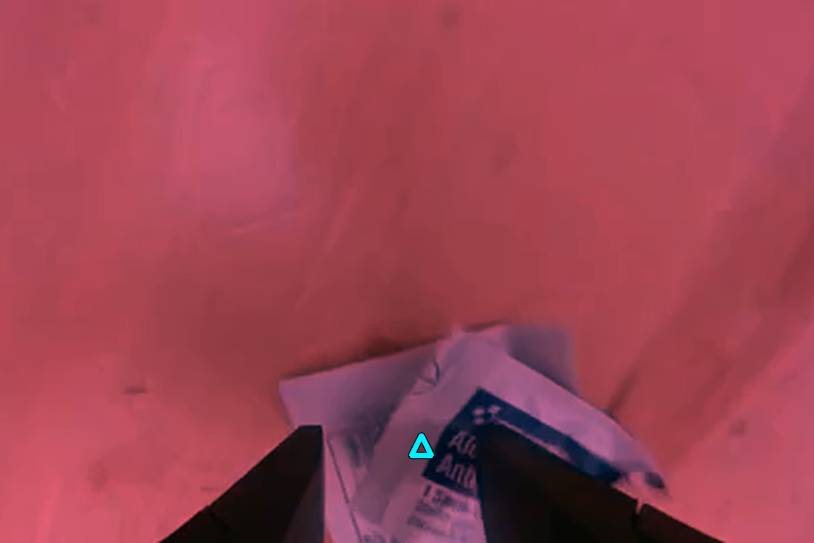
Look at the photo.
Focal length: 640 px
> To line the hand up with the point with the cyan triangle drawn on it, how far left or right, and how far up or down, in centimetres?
right by 0.1 / up by 0.2
